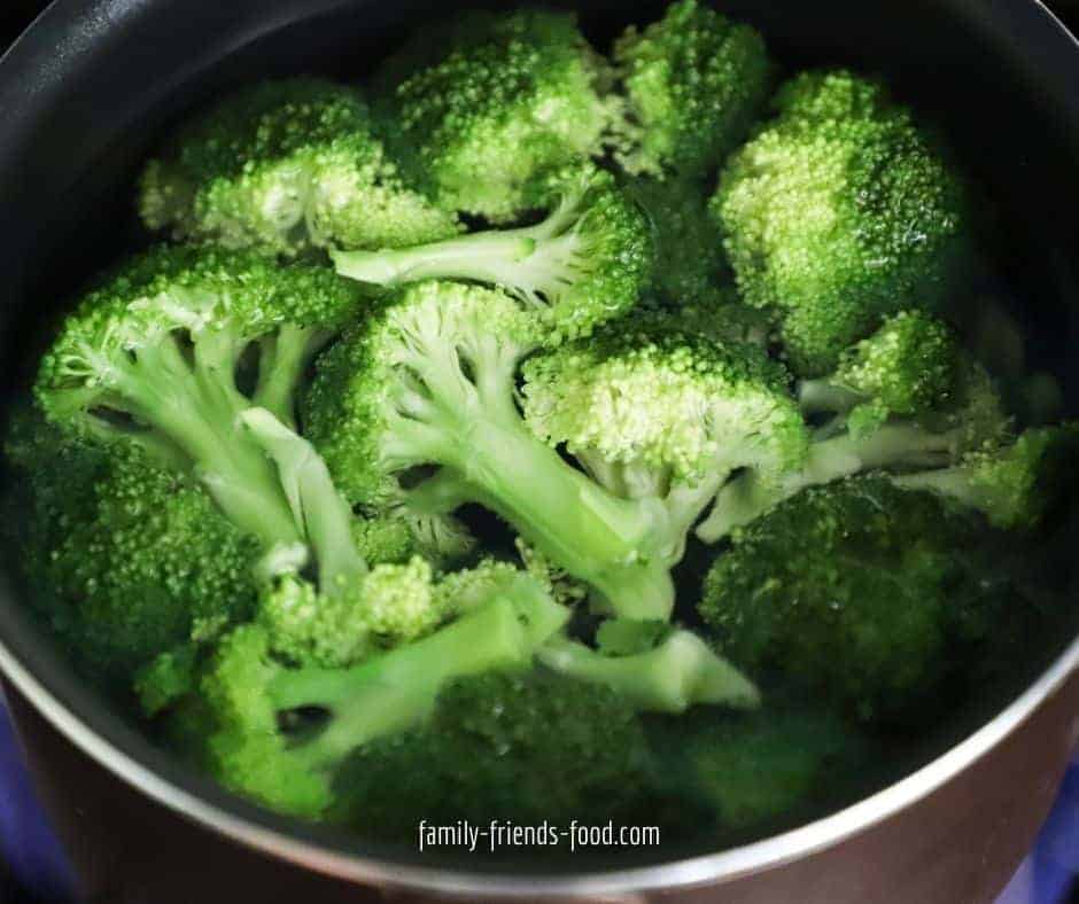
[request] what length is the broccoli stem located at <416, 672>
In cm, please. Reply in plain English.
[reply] End to end, the broccoli stem located at <416, 672> spans about 4.9 centimeters.
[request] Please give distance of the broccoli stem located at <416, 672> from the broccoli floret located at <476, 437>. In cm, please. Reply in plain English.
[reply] The 3D distance between the broccoli stem located at <416, 672> and the broccoli floret located at <476, 437> comes to 4.7 centimeters.
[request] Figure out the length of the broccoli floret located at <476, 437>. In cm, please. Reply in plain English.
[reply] Along its longest axis, the broccoli floret located at <476, 437> measures 7.3 centimeters.
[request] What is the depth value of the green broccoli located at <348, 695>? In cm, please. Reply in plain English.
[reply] From the viewpoint of this photo, the green broccoli located at <348, 695> is 33.1 centimeters away.
